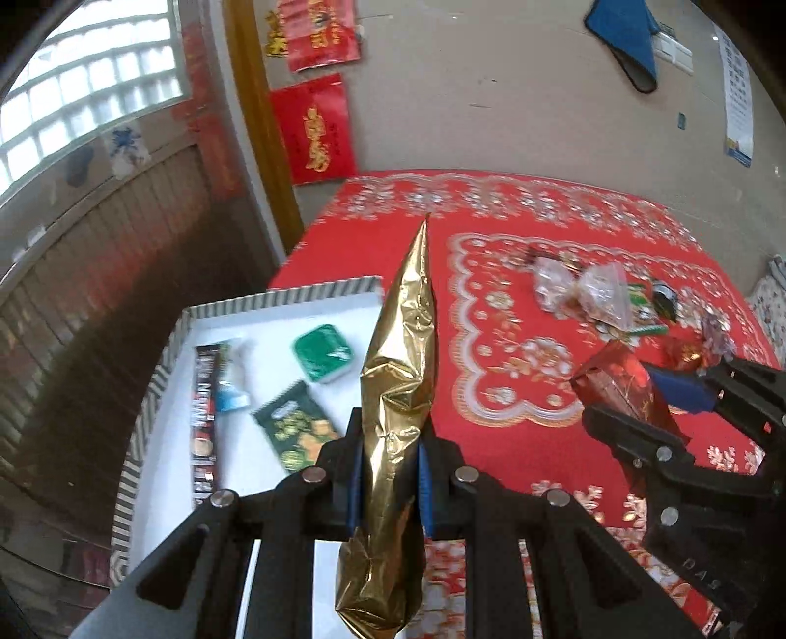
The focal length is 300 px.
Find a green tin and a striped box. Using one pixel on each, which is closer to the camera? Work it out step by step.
Green tin: pixel (322, 347), depth ≈ 24.9 cm
Striped box: pixel (295, 295), depth ≈ 28.3 cm
Comparison: 24.9 < 28.3
Closer: green tin
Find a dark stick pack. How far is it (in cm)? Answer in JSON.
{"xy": [204, 413], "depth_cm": 20.6}
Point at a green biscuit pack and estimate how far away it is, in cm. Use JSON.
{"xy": [295, 428], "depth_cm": 20.8}
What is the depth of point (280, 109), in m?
0.513
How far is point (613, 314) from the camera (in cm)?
24.0
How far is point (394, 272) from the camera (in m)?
0.342
